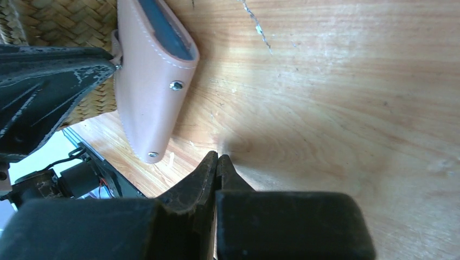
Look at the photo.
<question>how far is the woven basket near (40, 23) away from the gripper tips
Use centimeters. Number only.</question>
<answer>12.5</answer>
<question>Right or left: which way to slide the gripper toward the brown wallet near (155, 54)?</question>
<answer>left</answer>
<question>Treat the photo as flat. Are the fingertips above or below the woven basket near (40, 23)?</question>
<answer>below</answer>
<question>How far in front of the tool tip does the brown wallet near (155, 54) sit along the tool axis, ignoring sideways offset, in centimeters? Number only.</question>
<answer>1.6</answer>
